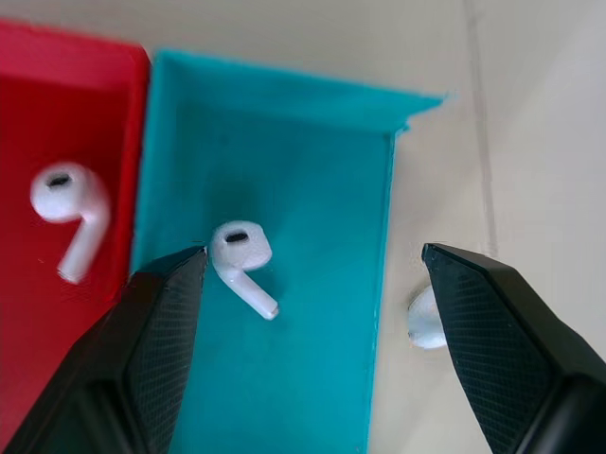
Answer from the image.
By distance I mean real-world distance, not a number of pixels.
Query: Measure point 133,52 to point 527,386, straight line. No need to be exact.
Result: Somewhere around 136 millimetres.
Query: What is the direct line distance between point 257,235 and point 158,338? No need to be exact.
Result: About 74 millimetres.
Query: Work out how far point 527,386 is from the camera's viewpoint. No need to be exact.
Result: That's 61 millimetres.
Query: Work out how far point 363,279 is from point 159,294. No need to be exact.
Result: About 115 millimetres, straight-line.
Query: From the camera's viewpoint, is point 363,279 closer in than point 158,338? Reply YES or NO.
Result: NO
